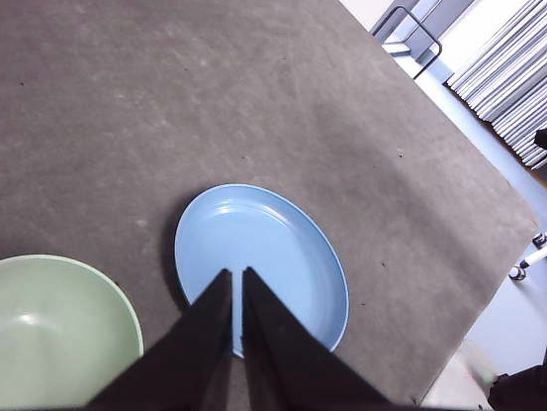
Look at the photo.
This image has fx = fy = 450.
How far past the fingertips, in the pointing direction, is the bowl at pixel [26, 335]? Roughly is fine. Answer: 0.16 m
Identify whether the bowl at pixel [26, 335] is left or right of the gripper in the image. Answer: left
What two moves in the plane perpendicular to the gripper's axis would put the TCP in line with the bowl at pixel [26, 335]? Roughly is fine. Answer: left 0.16 m, then down 0.16 m
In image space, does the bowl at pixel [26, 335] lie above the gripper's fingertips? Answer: no
